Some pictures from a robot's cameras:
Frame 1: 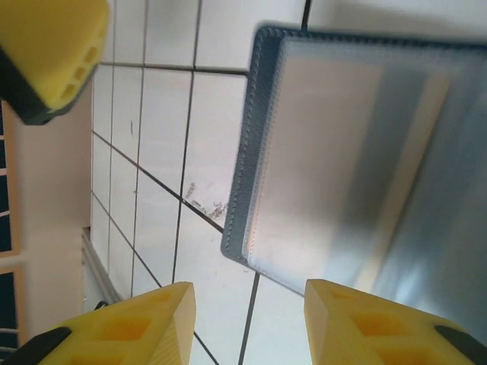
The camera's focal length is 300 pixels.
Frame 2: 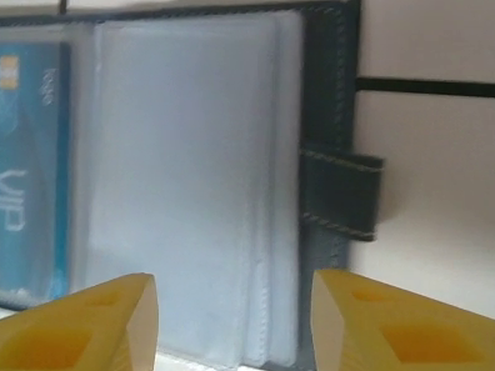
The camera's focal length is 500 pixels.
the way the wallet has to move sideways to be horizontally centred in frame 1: left.
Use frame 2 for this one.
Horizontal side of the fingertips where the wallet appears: left
